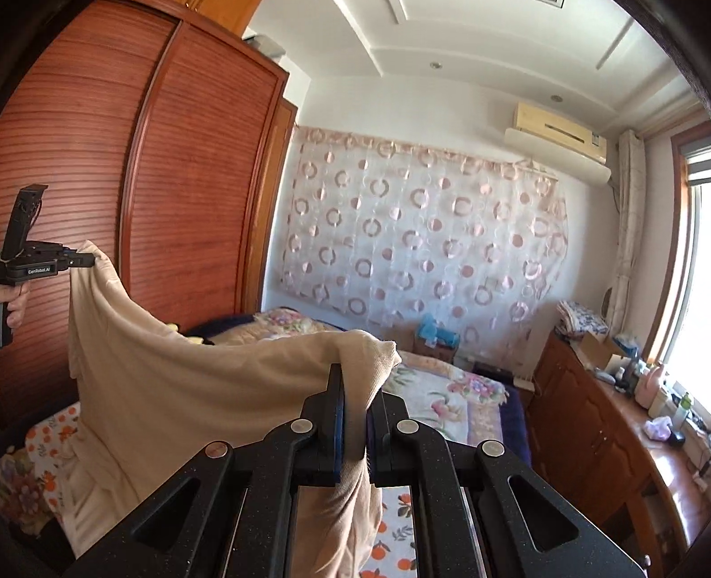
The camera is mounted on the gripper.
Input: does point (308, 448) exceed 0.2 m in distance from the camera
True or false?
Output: false
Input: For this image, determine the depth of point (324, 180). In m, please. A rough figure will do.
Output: 2.20 m or so.
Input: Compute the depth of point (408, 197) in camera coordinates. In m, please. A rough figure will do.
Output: Roughly 2.03 m from the viewpoint.
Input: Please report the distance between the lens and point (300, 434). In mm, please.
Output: The camera is 72 mm from point (300, 434).
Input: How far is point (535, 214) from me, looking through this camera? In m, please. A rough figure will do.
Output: It's 1.74 m away.
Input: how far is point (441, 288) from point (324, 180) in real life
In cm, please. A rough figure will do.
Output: Approximately 130 cm.
